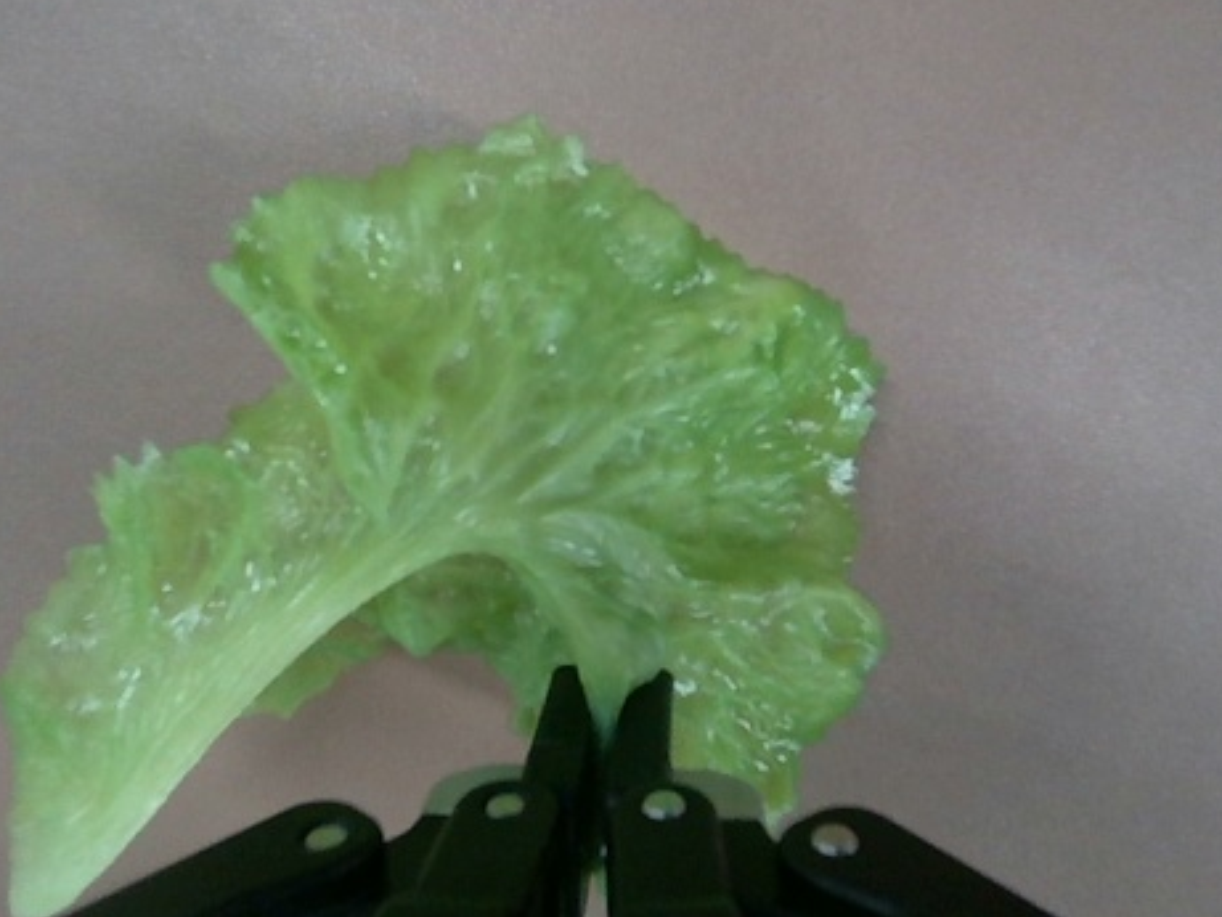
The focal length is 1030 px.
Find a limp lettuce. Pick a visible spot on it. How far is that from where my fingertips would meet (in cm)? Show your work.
Where the fingertips would meet: pixel (609, 768), depth ≈ 16.4 cm
Limp lettuce: pixel (478, 526), depth ≈ 14.2 cm
Forward = object depth - fingertip depth = 14.2 - 16.4 = -2.2 cm
Right of the fingertips ≈ -1.7 cm
Down from the fingertips ≈ -4.2 cm
Straight-line distance = √(forward² + right² + down²) = √((-2.2)² + (-1.7)² + (-4.2)²) = 5.0 cm
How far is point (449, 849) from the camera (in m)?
0.11
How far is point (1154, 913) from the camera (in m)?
0.23
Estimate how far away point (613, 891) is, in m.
0.10
